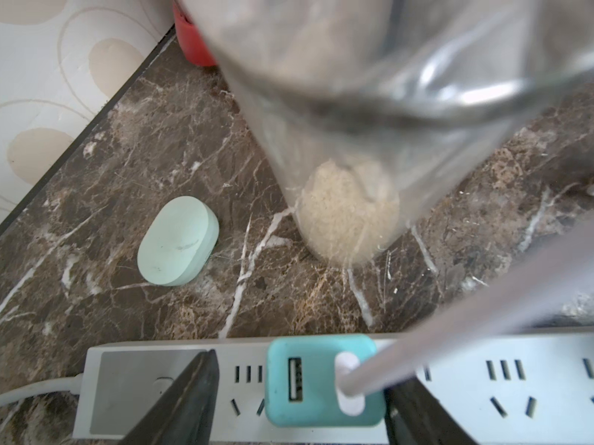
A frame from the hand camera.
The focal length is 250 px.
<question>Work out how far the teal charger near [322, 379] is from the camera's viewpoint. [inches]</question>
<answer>3.3</answer>
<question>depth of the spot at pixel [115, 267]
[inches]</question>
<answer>7.6</answer>
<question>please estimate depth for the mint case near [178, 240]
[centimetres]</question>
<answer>16.5</answer>
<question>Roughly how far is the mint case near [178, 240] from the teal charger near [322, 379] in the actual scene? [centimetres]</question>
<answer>12.5</answer>
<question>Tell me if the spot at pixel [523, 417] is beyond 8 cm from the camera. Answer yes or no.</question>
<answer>yes</answer>
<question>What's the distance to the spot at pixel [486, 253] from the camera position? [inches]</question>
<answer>6.4</answer>
